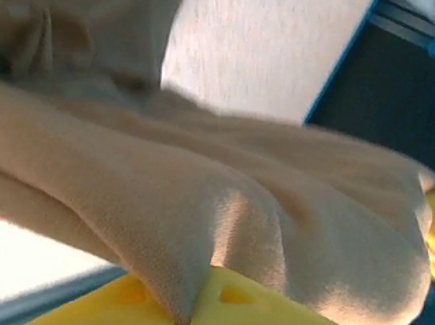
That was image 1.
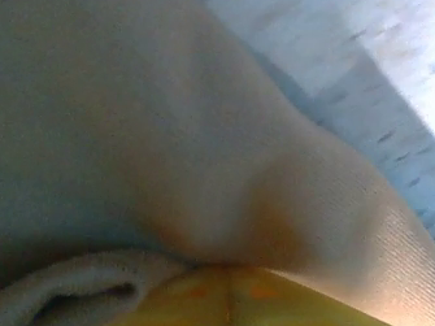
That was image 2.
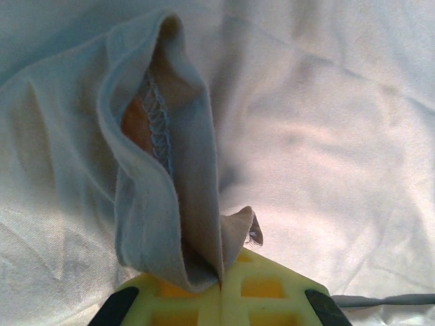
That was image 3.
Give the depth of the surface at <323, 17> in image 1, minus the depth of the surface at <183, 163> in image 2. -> 490mm
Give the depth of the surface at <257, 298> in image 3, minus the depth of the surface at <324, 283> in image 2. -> -37mm
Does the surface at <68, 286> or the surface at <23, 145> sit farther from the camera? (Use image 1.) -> The surface at <68, 286>
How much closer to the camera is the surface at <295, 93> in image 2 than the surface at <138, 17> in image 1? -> 197mm
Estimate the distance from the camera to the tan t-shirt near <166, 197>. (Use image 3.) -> 69mm
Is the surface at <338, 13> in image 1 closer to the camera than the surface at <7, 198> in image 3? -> No
